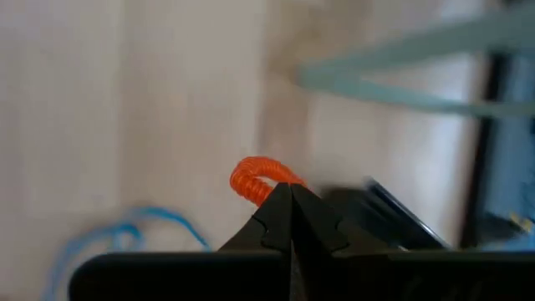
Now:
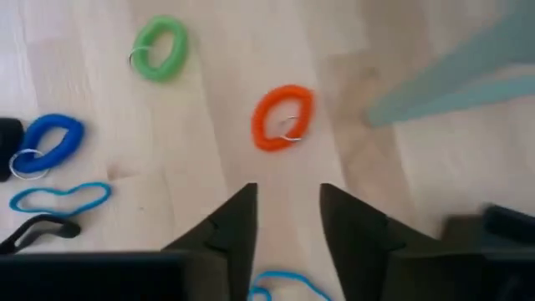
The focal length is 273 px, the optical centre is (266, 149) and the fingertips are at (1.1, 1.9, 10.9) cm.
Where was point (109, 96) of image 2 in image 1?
out of view
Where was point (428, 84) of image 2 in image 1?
[352, 66]
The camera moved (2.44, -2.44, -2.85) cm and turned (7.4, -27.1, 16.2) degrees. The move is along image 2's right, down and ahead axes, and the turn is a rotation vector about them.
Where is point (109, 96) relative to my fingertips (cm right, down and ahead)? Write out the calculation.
Same point in image 1: out of view, so can't triangulate
Depth ≈ 22.5 cm
Right of the camera ≈ -13.1 cm
Down from the camera ≈ -4.4 cm
From the fingertips = (right, down, depth) - fingertips = (-13.1, -4.4, 22.5) - (1.1, 1.9, 10.9) = (-14.2, -6.3, 11.6) cm
Between the fingers? no
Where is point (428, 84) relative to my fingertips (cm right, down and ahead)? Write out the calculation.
Same point in image 1: (352, 66)
Lens distortion: small
Without the rotation = (352, 66) rotated by (-7.4, 27.1, -16.2) degrees = (491, 38)
Parallax in x = 491 - 428 = 63 px
Pixels from centre = 491 - 266 = 225 px
Depth = (focal length × move right - pixels from centre × move ahead) / parallax = (273 × 2.44 - 225 × (-2.85)) / 63 = (666.12 - (-641.25)) / 63 = 1307.37 / 63 = 20.8 cm
Right of the camera ≈ 12.5 cm
Down from the camera ≈ -5.1 cm
From the fingertips = (right, down, depth) - fingertips = (12.5, -5.1, 20.8) - (1.1, 1.9, 10.9) = (11.4, -7.0, 9.9) cm
Between the fingers? no
